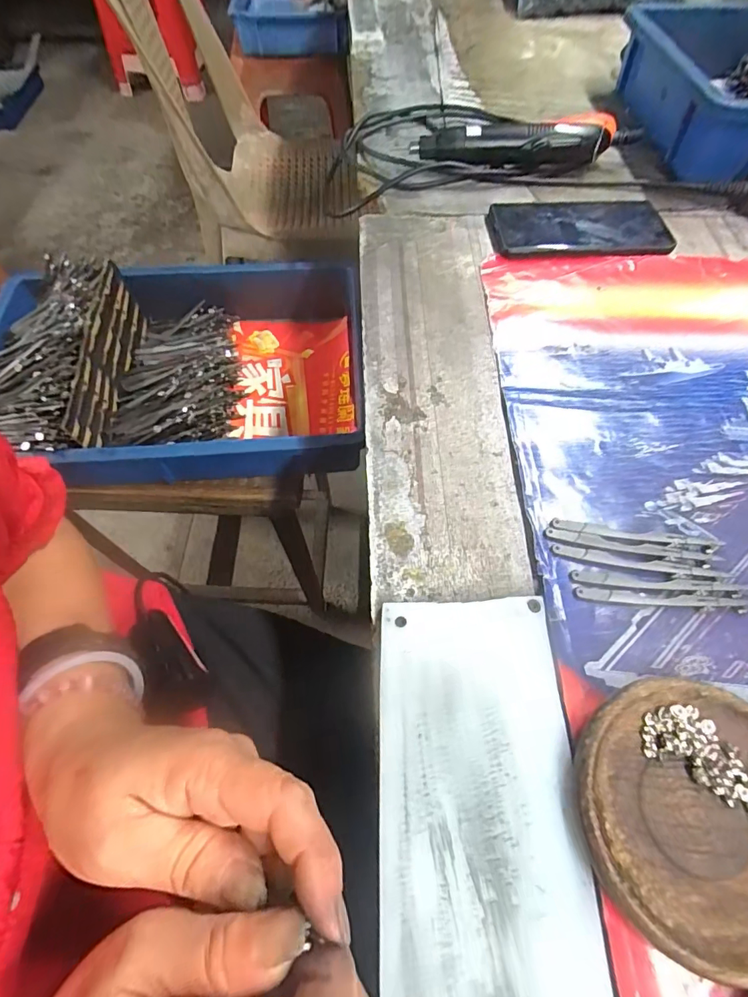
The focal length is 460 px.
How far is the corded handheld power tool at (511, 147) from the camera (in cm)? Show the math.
Edge pixels: (417, 155), (632, 138)
True size across the view ~ 22.4 cm
Size in the image = sqrt((632 - 417)**2 + (155 - 138)**2) = 216 px
Distance = focal length * true size / size in the image = 460 * 22.4 / 216 = 47.7 cm
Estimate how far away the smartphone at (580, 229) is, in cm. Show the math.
Edge pixels: (487, 232), (670, 230)
True size across the view ~ 17.4 cm
Size in the image = sqrt((670 - 487)**2 + (232 - 230)**2) = 183 px
Distance = focal length * true size / size in the image = 460 * 17.4 / 183 = 43.7 cm
